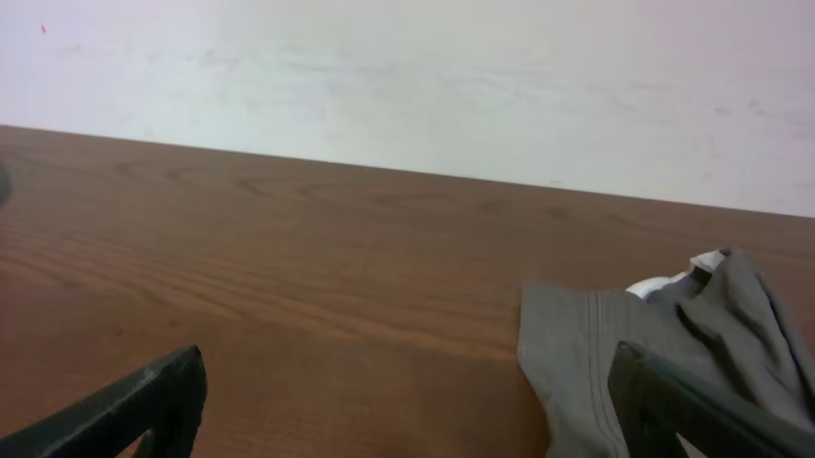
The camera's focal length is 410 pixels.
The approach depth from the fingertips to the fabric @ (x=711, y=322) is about 18.9 cm.
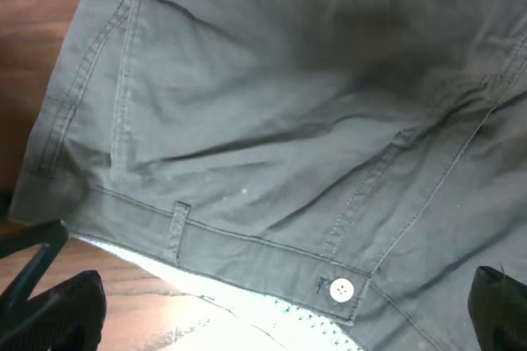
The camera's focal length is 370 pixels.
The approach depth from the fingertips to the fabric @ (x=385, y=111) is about 16.9 cm.
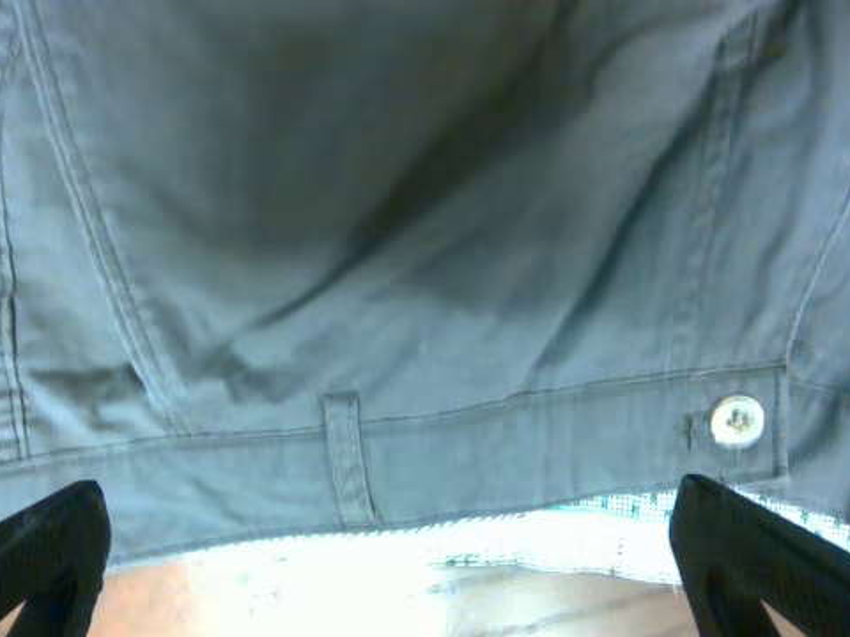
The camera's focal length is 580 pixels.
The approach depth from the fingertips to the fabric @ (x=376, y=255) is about 9.6 cm.
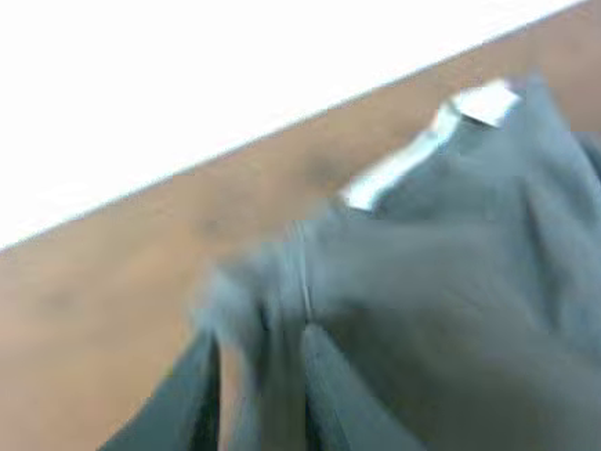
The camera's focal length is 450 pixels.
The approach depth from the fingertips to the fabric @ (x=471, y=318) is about 11.2 cm.
